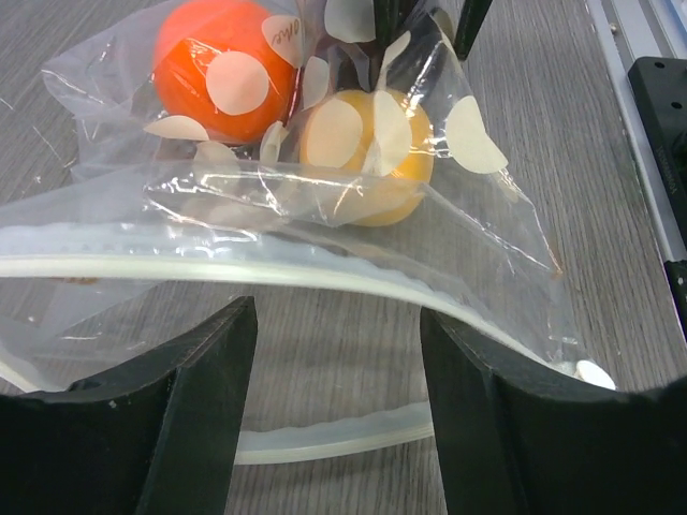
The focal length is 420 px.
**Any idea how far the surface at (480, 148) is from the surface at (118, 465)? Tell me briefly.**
The estimated distance from the surface at (118, 465) to the surface at (480, 148) is 143 mm.

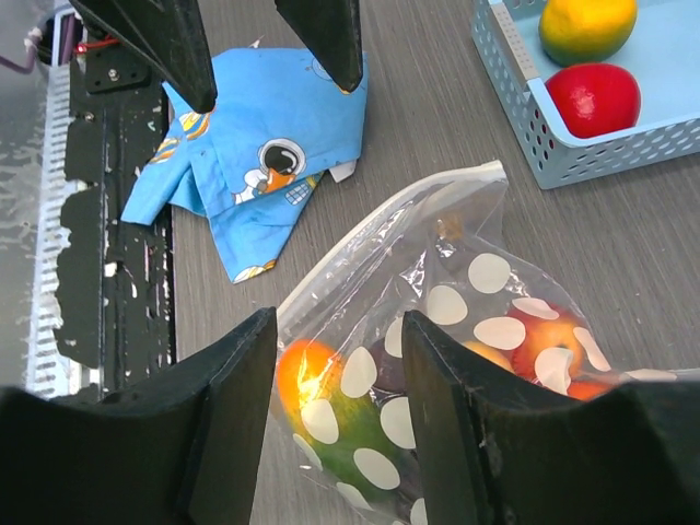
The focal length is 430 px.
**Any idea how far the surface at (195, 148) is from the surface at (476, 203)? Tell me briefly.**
The estimated distance from the surface at (476, 203) to the surface at (195, 148) is 244 mm.

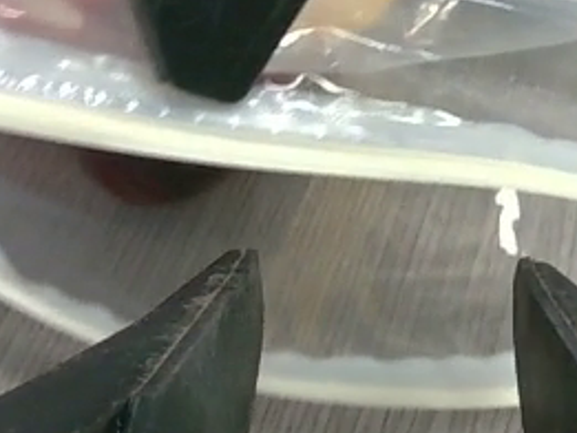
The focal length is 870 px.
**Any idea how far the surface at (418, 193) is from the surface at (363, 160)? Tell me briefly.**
The estimated distance from the surface at (363, 160) to the surface at (418, 193) is 112 mm.

